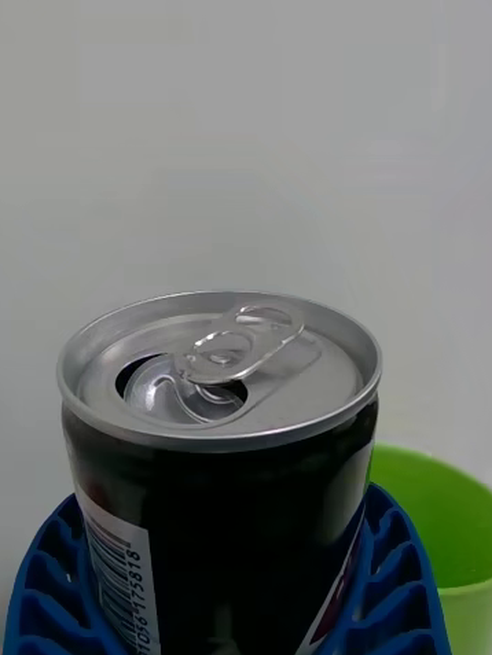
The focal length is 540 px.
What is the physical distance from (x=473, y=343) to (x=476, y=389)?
7.1 cm

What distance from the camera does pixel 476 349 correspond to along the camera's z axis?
638 mm

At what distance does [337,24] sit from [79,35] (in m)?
0.189

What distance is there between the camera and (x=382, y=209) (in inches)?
17.76

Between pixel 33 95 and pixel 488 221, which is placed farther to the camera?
pixel 488 221

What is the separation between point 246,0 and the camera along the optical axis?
31.3 cm

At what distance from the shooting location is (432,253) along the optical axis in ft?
1.704

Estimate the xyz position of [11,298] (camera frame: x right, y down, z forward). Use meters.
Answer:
(-0.120, -0.015, 0.273)

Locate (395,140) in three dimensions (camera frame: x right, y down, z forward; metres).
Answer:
(0.121, -0.152, 0.436)

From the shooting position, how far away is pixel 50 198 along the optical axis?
27.2cm

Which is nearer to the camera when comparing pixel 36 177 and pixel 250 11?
pixel 36 177

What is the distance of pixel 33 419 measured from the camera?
299 millimetres

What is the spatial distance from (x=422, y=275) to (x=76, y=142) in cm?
35.8

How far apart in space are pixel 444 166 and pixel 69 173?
35.6 cm

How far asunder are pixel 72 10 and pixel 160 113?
66mm

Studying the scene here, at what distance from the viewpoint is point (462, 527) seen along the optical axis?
424 millimetres

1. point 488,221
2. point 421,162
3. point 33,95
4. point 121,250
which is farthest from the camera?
point 488,221

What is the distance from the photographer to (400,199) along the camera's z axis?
1.519 ft

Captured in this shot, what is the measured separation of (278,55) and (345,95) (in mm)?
70

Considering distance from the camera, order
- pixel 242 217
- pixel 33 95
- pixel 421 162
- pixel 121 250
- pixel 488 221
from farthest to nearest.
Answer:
pixel 488 221 > pixel 421 162 > pixel 242 217 > pixel 121 250 > pixel 33 95

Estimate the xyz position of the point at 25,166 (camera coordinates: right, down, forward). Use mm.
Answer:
(-109, -79, 260)

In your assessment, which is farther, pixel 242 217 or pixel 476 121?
pixel 476 121

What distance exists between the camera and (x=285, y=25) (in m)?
0.336
